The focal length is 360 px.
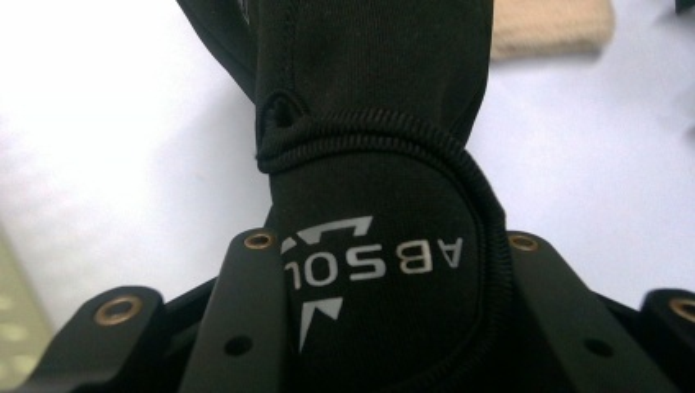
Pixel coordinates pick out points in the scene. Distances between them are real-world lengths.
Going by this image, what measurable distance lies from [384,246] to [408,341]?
17mm

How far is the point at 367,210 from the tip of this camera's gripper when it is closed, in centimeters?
4.5

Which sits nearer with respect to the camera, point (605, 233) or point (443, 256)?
point (443, 256)

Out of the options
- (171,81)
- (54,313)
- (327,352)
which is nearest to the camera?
(327,352)

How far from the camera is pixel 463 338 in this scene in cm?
6.4

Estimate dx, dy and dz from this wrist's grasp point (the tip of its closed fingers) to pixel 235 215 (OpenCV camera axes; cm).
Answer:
(-6.6, 0.7, 6.7)

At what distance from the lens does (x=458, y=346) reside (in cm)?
6.3

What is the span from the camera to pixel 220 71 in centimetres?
20.5

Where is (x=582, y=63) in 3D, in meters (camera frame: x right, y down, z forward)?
(0.136, -0.077, 0.204)

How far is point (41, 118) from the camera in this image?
19.6cm

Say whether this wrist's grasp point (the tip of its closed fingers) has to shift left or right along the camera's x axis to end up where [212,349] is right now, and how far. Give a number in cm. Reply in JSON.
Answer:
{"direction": "left", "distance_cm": 3.0}

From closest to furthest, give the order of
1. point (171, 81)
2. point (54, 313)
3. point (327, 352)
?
point (327, 352)
point (54, 313)
point (171, 81)

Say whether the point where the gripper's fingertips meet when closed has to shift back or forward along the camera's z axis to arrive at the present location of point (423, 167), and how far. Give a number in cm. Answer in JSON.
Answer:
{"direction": "back", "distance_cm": 4.1}

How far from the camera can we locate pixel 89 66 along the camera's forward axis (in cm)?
20.6

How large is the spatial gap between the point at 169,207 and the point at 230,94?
0.071 metres

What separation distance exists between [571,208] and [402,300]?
0.509ft

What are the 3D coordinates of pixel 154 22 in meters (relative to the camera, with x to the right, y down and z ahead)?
(-0.119, -0.108, 0.217)

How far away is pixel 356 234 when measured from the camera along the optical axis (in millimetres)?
66

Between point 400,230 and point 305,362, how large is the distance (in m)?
0.029

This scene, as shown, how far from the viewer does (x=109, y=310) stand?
0.062 metres

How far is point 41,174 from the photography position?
18.5 centimetres

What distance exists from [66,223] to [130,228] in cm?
3.3

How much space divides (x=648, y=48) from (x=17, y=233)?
1.172ft

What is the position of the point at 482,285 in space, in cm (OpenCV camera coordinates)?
(2.6, 1.7, 6.9)

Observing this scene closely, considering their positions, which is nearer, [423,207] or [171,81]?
[423,207]

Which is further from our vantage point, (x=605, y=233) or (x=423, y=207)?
(x=605, y=233)

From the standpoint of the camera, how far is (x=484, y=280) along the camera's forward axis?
0.229ft
